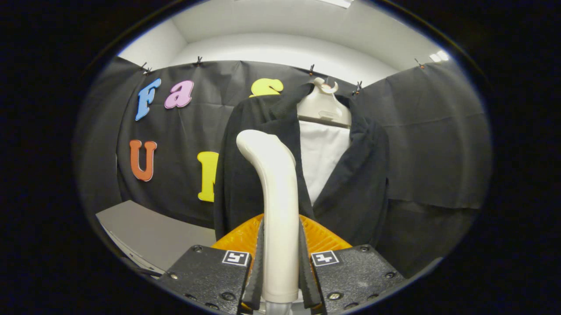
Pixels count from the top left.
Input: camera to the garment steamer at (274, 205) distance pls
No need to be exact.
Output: 11 cm from the camera.
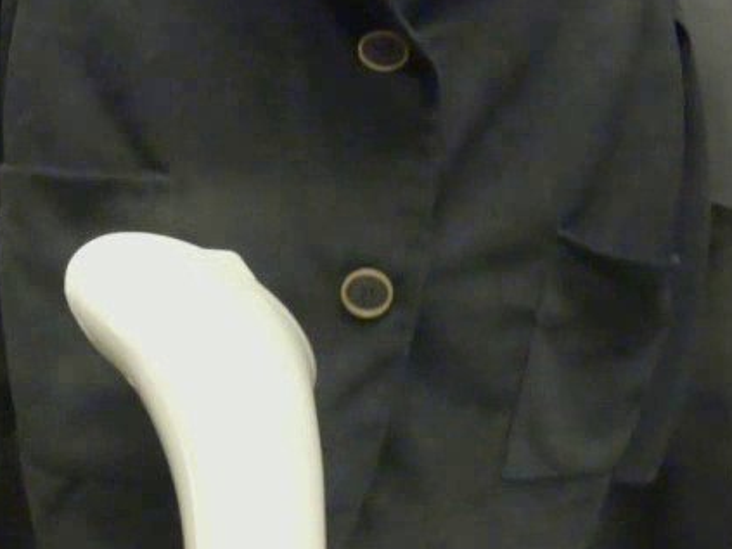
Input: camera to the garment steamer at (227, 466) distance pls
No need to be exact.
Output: 10 cm from the camera.
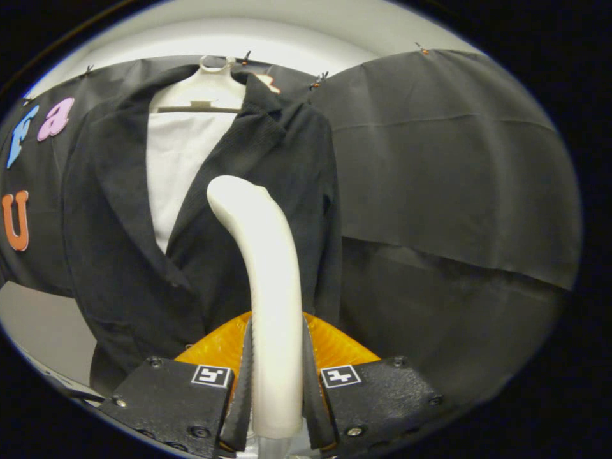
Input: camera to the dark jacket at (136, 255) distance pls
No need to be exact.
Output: 16 cm from the camera.
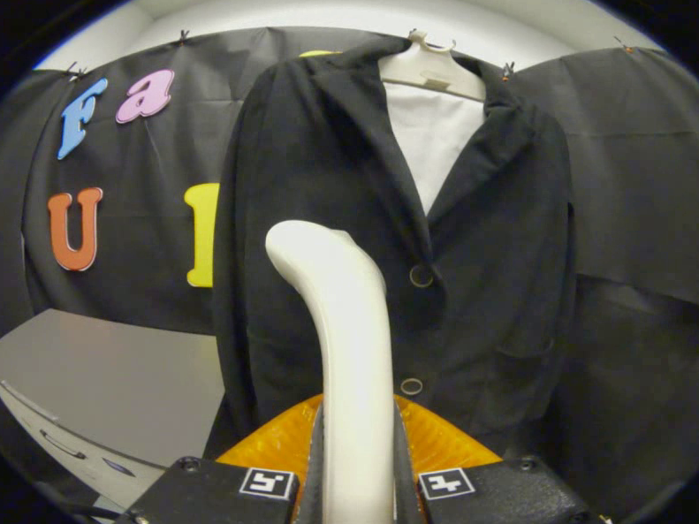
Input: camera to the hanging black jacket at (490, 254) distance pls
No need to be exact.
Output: 25 cm from the camera.
